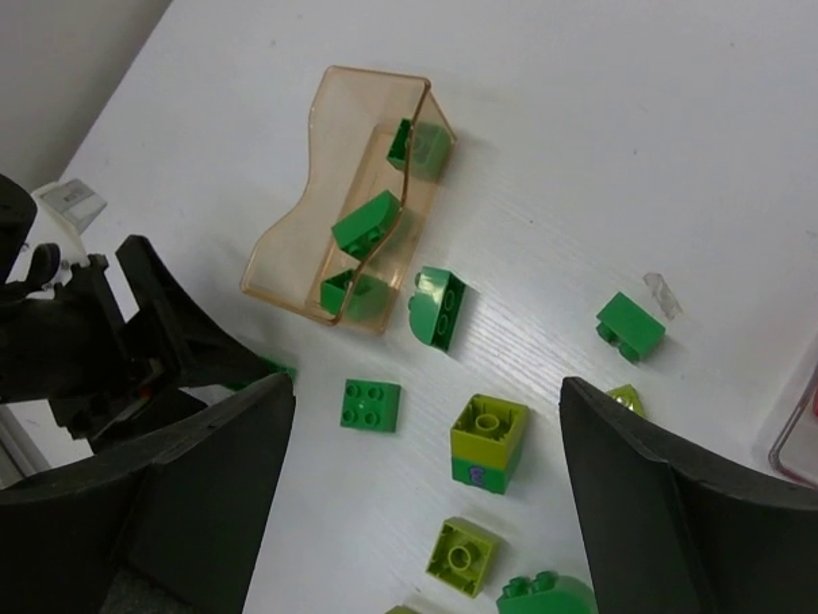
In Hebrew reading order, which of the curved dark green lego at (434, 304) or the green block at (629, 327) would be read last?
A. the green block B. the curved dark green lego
B. the curved dark green lego
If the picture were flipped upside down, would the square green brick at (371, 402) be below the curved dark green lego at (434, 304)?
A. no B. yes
A. no
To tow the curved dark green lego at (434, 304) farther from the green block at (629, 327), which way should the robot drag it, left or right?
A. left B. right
A. left
